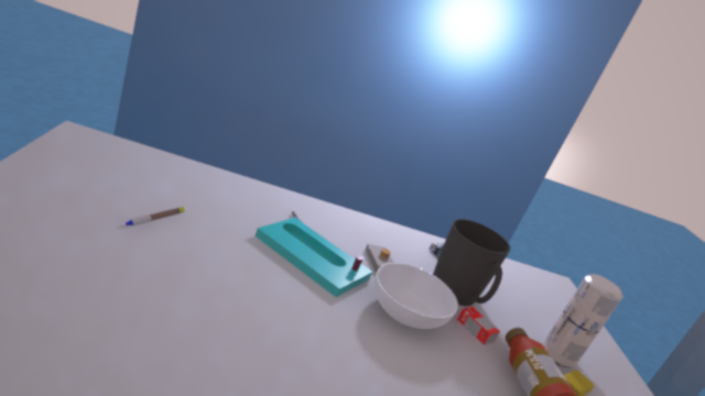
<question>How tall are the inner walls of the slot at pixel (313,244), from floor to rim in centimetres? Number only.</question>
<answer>1</answer>
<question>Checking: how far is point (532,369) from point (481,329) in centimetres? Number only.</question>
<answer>10</answer>
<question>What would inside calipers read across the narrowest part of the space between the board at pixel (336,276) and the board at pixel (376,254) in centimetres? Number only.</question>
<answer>3</answer>
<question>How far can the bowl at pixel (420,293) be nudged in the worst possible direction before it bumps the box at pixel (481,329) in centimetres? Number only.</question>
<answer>3</answer>
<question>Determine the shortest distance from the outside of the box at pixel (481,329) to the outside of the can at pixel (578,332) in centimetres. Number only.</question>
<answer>8</answer>
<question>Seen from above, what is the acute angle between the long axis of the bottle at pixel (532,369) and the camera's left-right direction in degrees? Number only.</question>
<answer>81</answer>
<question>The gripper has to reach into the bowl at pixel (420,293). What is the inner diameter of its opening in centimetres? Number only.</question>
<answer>12</answer>
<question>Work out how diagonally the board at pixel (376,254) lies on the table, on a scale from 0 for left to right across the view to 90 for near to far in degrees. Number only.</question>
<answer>75</answer>
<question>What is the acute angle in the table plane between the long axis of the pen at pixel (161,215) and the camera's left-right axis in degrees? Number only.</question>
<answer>58</answer>
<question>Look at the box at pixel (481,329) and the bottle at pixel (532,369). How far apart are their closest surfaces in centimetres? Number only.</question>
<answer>1</answer>
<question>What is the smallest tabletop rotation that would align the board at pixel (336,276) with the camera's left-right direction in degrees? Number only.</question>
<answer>36</answer>
